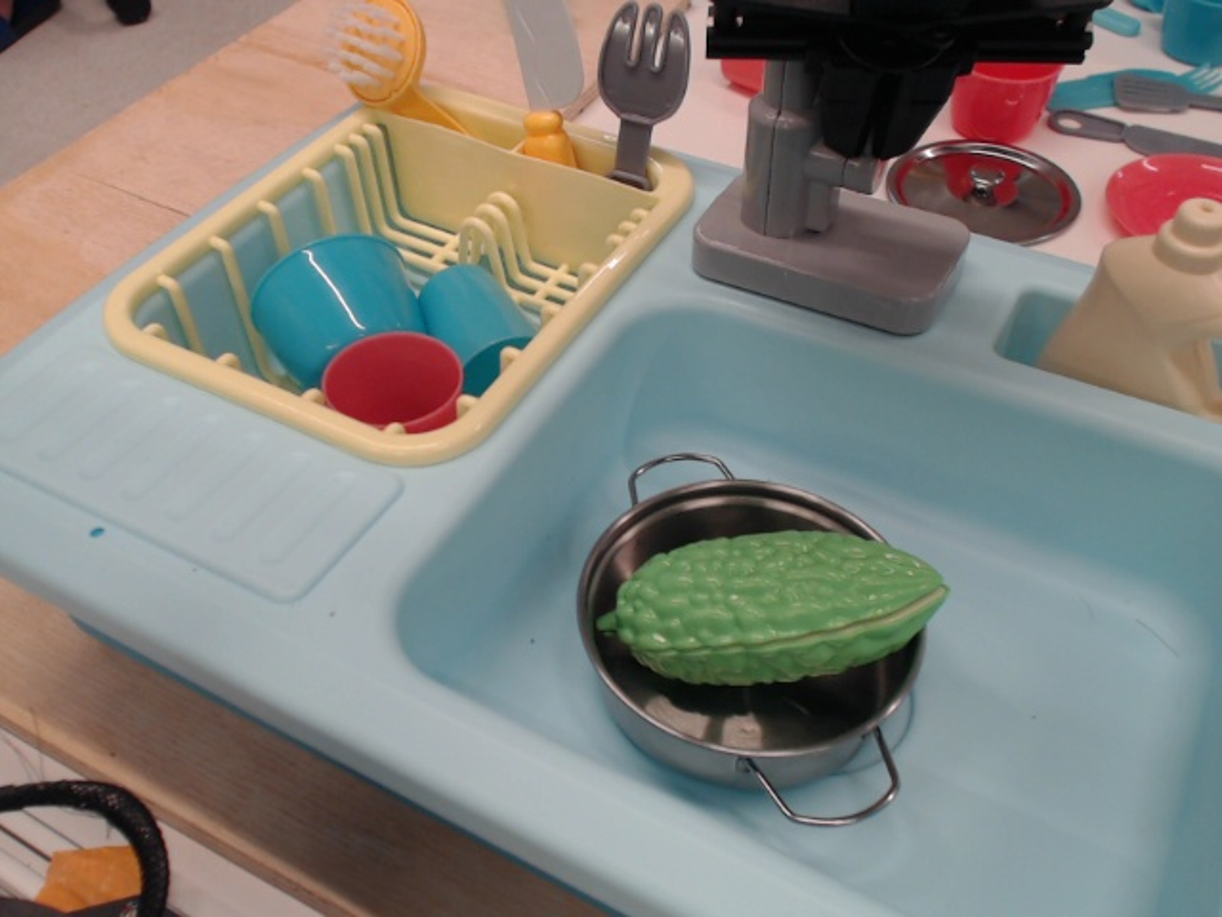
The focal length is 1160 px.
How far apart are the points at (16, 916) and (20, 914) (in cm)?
0.1
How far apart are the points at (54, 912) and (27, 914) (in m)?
0.006
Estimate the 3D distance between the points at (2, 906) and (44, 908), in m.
0.01
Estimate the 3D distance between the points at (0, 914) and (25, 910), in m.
0.005
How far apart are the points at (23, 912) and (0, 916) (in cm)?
0.5
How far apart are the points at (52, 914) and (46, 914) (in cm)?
0.1
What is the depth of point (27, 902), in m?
0.26
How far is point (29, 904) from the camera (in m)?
0.26
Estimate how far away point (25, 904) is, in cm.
26.1
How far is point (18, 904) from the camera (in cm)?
26.1
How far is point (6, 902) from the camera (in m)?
0.26
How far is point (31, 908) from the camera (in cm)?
26.0
